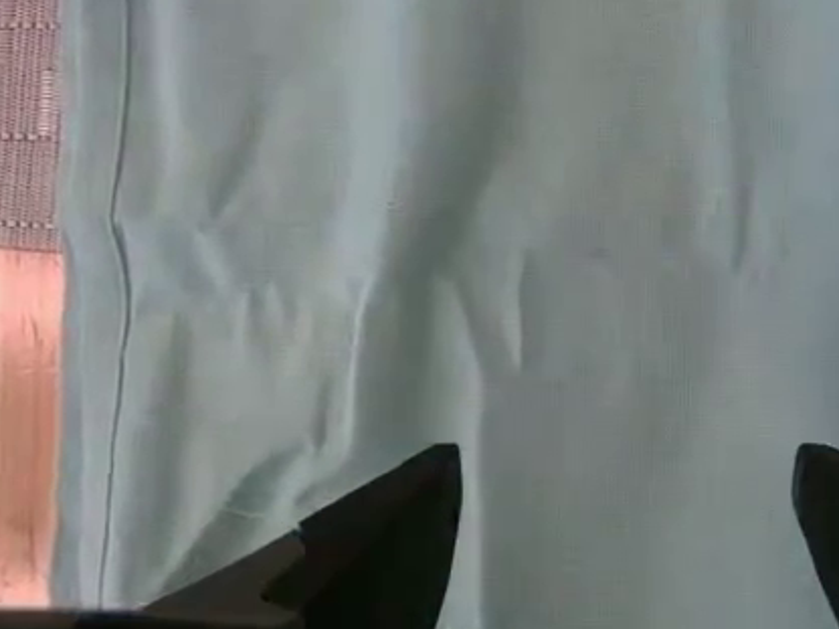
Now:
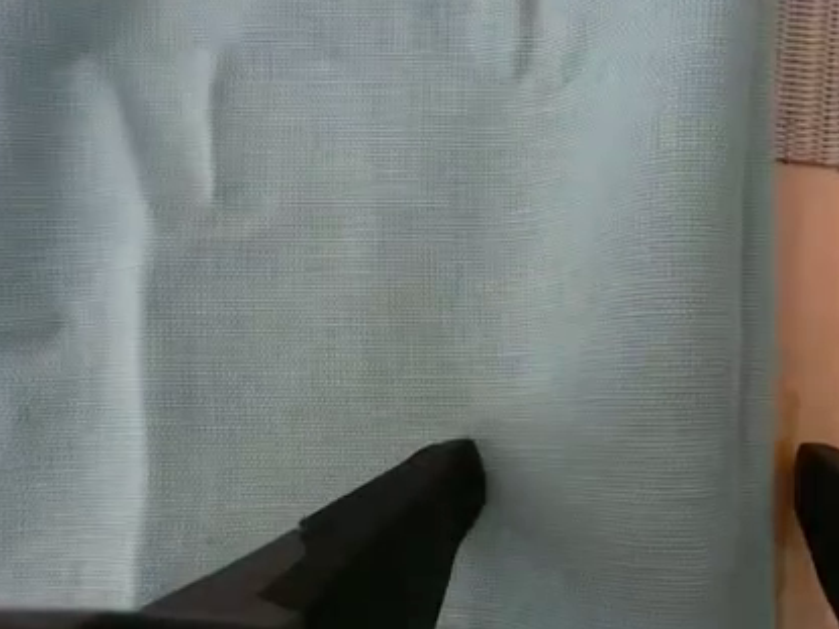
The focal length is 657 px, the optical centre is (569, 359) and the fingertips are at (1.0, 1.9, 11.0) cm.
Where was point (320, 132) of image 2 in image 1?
[592, 311]
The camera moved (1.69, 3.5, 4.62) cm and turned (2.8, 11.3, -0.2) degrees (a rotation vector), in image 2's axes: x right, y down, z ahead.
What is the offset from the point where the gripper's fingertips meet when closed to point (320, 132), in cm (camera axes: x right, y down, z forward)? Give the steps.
Match in image 1: (592, 311)
Lens distortion: small
With the camera's turn undone = (592, 311) rotated by (-2.8, -11.3, 0.2) degrees = (462, 343)
Shift in y = 343 - 132 = 211 px
Pixels from centre = 343 - 359 = -16 px
Depth = (focal length × move down - pixels from centre × move ahead) / shift = (657 × 3.5 - (-16) × 4.62) / 211 = (2299.5 - (-73.92)) / 211 = 2373.42 / 211 = 11.2 cm
Right of the camera = (x - centre x) × depth / focal length = (320 - 569) × 11.2 / 657 = -4.2 cm
Down from the camera = (y - centre y) × depth / focal length = (132 - 359) × 11.2 / 657 = -3.9 cm
From the fingertips = (right, down, depth) - fingertips = (-4.2, -3.9, 11.2) - (1.0, 1.9, 11.0) = (-5.2, -5.8, 0.2) cm
Between the fingers? no
